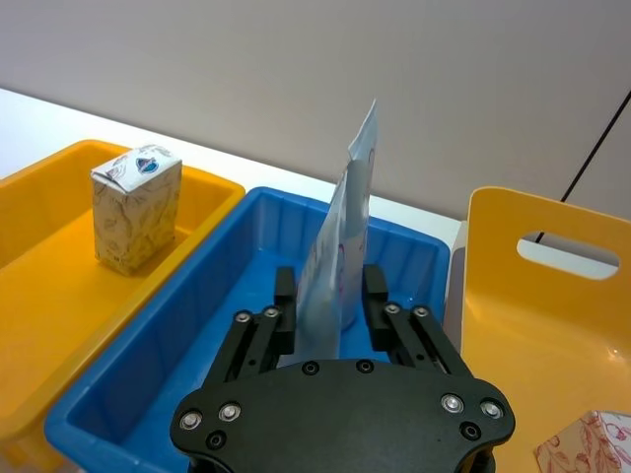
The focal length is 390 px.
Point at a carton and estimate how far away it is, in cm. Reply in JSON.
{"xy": [136, 184], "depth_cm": 25.2}
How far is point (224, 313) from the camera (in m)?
0.296
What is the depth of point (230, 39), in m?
0.442
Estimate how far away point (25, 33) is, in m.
0.518
